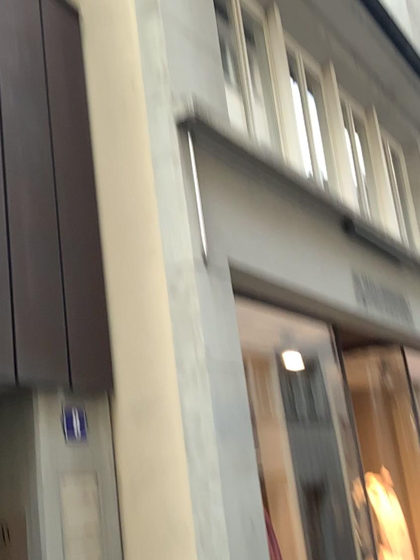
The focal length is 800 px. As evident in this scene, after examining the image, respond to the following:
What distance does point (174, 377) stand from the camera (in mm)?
3959

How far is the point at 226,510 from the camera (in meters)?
3.81

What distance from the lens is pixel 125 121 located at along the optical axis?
4.40 m

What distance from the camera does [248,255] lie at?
15.1 feet

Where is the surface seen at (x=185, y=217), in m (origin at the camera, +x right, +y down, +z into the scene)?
(-0.13, -0.33, 4.20)

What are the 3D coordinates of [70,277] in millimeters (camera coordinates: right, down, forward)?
(-695, -14, 3930)

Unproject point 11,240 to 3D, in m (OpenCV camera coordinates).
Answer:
(-0.89, -0.18, 3.51)

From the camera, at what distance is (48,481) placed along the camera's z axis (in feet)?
11.5

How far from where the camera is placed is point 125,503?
4001mm

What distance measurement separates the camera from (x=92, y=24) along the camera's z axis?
4640mm

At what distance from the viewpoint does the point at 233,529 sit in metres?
3.77

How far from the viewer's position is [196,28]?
480cm

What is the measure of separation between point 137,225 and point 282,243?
108 centimetres

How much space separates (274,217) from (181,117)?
0.94 meters
